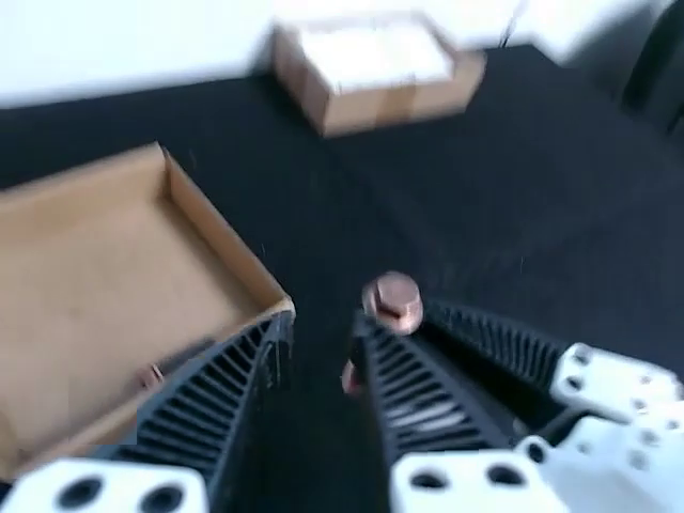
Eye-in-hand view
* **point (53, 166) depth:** 38.6 centimeters
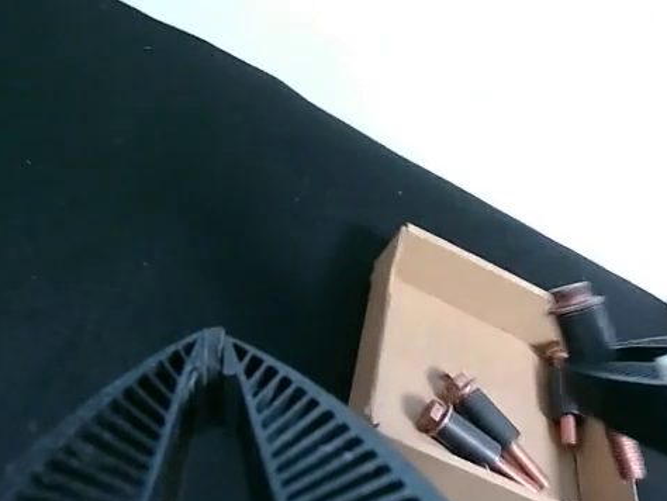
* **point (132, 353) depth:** 30.4 centimeters
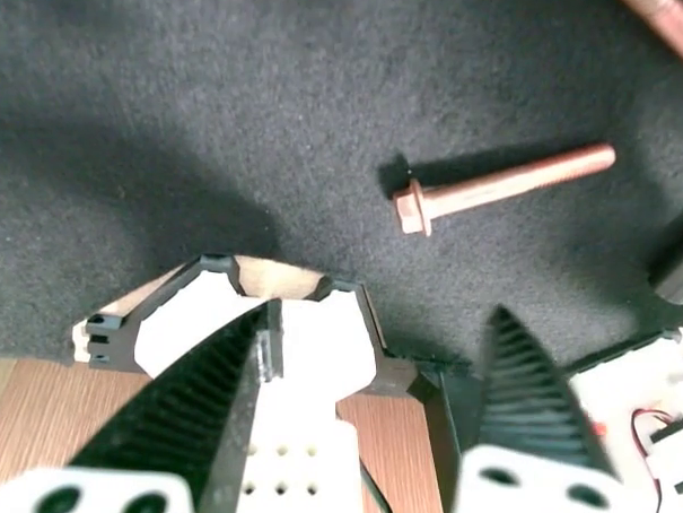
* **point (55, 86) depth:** 15.4 centimeters
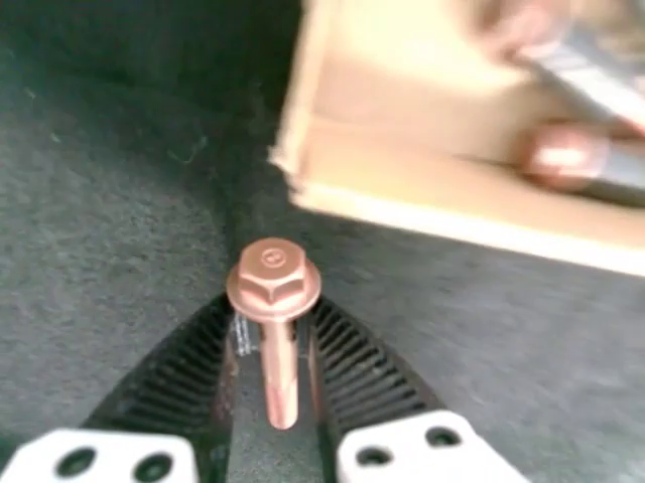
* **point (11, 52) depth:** 11.5 centimeters
